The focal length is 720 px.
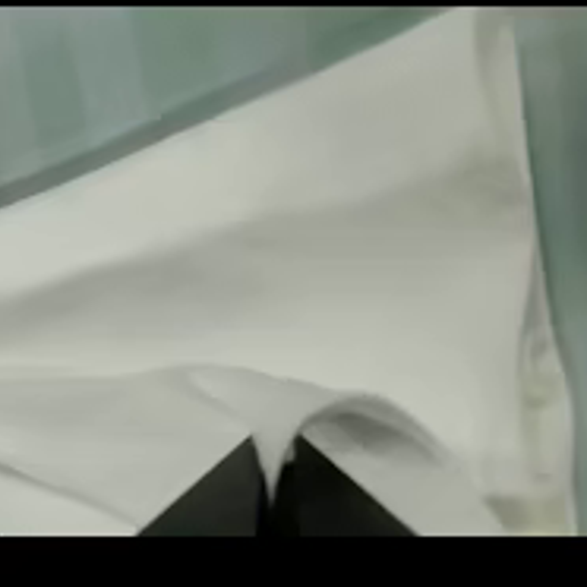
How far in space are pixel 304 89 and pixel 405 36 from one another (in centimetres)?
3.7

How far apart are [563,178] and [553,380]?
0.175 ft

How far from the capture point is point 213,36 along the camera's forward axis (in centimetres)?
24.6

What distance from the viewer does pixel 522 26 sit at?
0.595 feet

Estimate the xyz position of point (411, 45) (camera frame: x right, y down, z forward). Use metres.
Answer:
(0.032, -0.068, 0.202)

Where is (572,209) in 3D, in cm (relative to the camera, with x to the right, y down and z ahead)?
(6.9, -2.1, 18.3)

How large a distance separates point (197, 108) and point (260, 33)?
0.04 meters

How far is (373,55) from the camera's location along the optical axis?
21.0 centimetres

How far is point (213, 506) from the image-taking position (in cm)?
14.2

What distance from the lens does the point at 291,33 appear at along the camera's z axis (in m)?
0.23

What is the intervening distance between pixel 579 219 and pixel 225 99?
12.3cm

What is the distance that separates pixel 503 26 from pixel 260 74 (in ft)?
0.27

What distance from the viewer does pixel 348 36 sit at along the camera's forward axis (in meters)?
0.21

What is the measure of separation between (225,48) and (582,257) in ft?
0.44

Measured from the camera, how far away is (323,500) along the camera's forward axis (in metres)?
0.15

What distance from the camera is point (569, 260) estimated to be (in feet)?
0.61

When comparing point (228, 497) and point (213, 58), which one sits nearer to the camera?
point (228, 497)

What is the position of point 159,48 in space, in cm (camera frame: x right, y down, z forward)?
(-4.9, -8.9, 26.4)

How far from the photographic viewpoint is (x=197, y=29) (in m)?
0.25

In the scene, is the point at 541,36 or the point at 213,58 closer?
the point at 541,36
